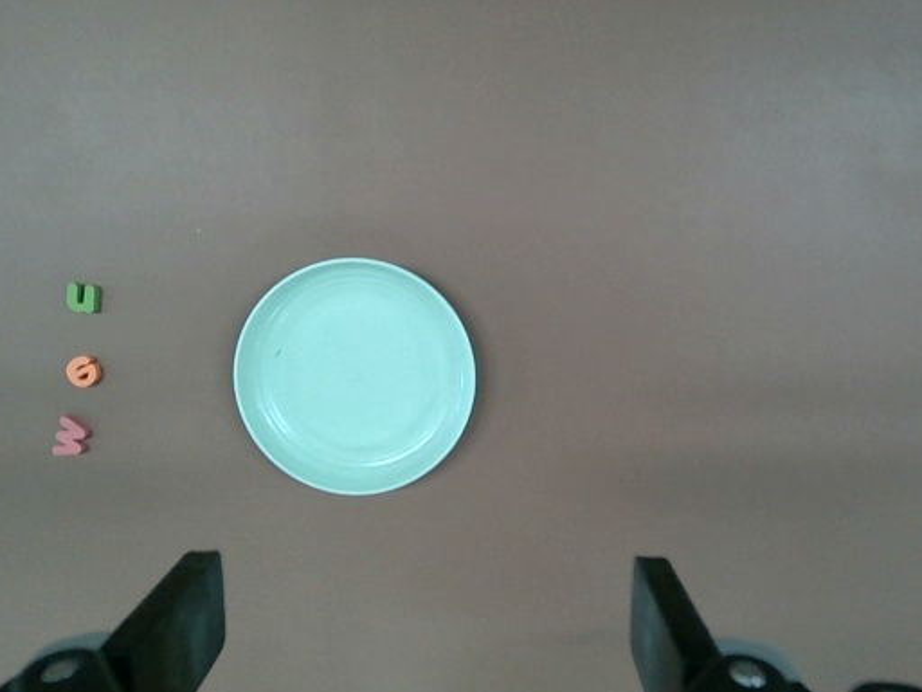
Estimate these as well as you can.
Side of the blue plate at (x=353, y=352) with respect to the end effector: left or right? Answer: left
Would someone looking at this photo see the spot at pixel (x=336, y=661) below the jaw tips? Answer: yes
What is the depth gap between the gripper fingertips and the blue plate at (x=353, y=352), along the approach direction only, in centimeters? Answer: 42.8 cm
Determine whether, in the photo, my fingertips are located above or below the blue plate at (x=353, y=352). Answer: below
